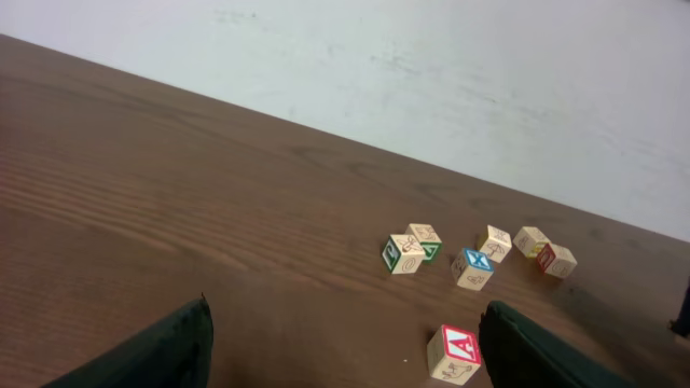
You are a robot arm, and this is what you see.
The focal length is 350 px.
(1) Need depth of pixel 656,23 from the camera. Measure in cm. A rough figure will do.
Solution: 51 centimetres.
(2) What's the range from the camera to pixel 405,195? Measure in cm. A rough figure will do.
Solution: 51 centimetres.
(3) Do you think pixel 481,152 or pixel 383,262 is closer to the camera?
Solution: Pixel 383,262.
